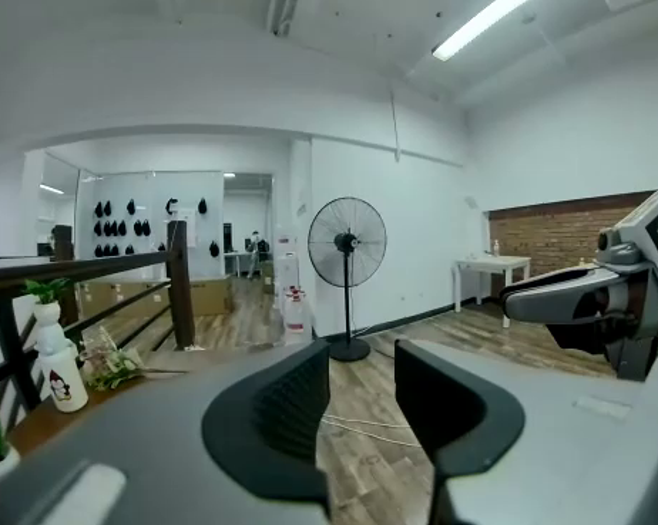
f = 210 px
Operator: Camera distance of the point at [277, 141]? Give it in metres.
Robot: approximately 3.23 m
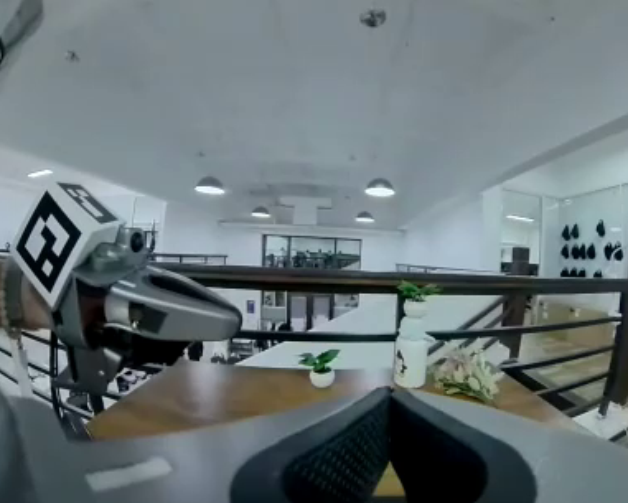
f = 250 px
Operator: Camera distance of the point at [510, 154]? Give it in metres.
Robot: approximately 1.91 m
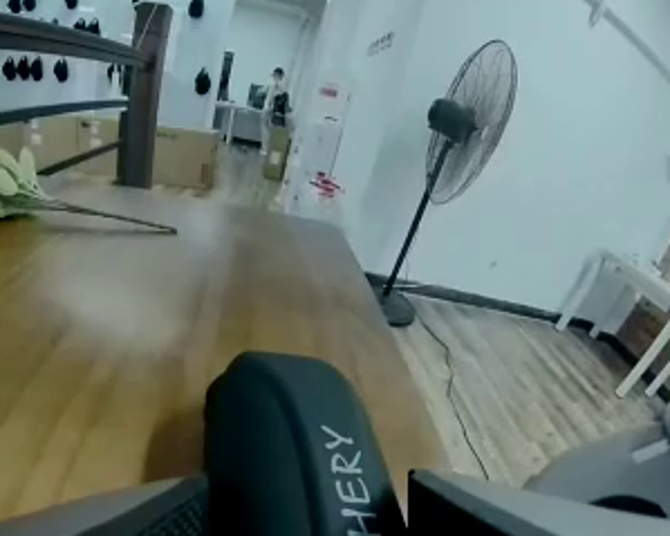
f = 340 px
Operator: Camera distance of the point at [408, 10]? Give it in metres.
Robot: approximately 1.59 m
